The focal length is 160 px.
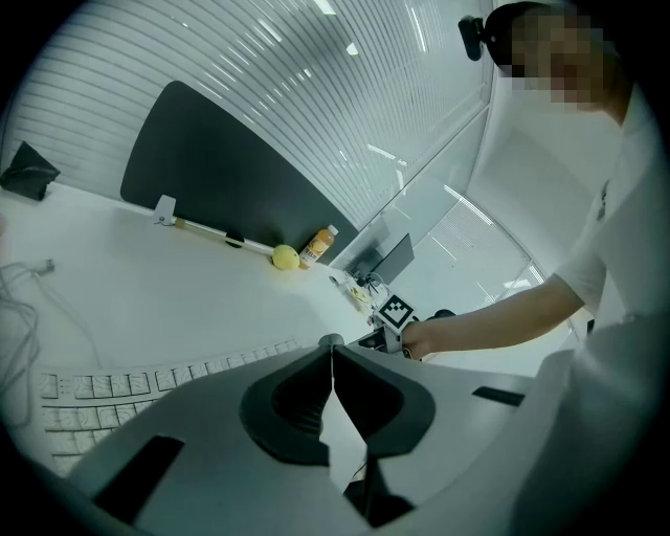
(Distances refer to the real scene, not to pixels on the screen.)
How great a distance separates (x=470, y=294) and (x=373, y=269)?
1381 millimetres

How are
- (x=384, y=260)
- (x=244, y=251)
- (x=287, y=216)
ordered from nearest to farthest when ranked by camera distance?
(x=244, y=251)
(x=287, y=216)
(x=384, y=260)

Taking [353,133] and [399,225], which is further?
[399,225]

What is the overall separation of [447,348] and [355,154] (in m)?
0.558

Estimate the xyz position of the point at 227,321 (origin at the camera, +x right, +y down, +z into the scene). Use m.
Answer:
(-0.171, 0.088, 0.223)

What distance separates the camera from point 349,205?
0.597 metres

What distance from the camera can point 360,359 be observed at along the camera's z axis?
0.082 meters

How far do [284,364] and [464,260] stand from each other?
6.783 feet

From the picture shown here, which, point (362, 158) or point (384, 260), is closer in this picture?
point (362, 158)

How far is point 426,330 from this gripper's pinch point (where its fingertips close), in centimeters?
22.9

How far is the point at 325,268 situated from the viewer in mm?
790

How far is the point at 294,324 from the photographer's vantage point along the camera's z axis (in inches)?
13.52

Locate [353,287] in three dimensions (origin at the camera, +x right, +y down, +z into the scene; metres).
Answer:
(0.094, 0.089, 0.717)

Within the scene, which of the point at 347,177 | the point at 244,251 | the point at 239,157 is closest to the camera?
the point at 239,157

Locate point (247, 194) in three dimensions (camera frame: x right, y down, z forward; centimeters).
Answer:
(-19.7, -17.2, 32.1)

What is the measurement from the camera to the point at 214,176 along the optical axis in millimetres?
248

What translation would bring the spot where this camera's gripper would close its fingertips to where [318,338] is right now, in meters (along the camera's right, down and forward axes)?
(-0.042, 0.120, 0.258)

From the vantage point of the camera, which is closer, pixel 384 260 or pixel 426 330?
pixel 426 330

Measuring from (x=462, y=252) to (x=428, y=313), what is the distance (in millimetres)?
795

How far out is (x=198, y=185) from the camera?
240 millimetres

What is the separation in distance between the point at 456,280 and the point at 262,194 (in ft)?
6.432

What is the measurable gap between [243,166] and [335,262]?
655 mm

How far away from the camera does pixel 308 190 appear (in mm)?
409

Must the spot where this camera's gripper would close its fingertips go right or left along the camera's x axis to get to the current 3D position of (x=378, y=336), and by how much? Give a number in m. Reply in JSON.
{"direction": "right", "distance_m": 0.079}

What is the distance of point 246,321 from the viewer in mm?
252

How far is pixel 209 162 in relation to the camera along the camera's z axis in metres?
0.223

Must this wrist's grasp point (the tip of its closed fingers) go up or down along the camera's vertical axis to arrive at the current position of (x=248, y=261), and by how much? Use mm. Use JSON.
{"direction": "up", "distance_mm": 71}
